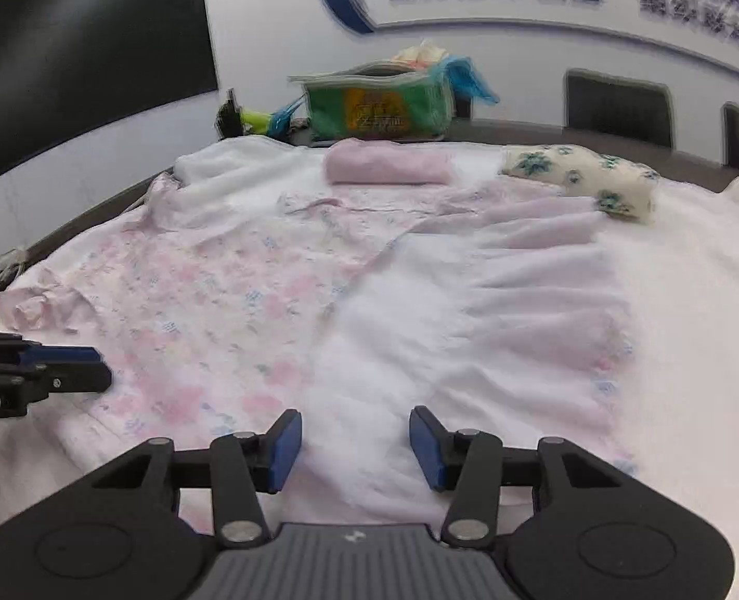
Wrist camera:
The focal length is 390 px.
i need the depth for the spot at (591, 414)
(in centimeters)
The camera is 15.9 centimeters from the spot at (591, 414).

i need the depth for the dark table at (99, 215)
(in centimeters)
The camera is 65.9 centimeters from the dark table at (99, 215).

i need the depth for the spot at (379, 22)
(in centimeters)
The camera is 216.3 centimeters from the spot at (379, 22).

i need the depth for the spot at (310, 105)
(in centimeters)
The camera is 72.9 centimeters from the spot at (310, 105).

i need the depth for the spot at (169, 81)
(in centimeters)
The camera is 189.8 centimeters from the spot at (169, 81).

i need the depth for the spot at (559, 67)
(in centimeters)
The camera is 189.1 centimeters from the spot at (559, 67).

